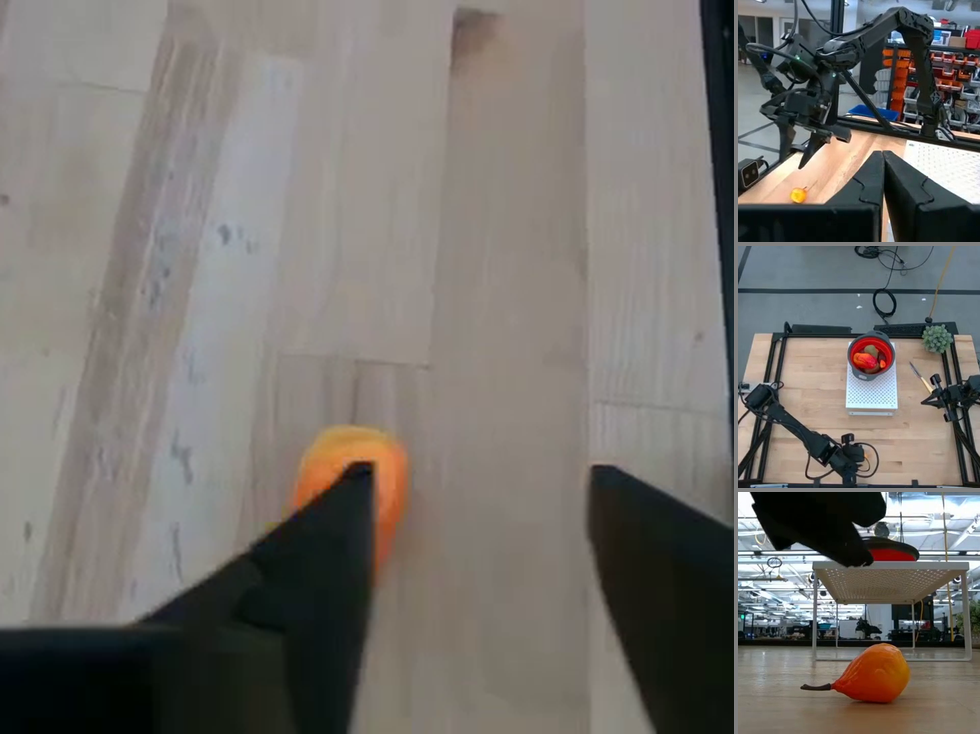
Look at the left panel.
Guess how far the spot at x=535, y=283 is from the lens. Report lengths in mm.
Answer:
194
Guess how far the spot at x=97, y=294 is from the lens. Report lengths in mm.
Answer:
187
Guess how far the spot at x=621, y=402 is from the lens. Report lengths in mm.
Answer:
185
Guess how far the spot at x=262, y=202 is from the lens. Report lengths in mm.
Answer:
198
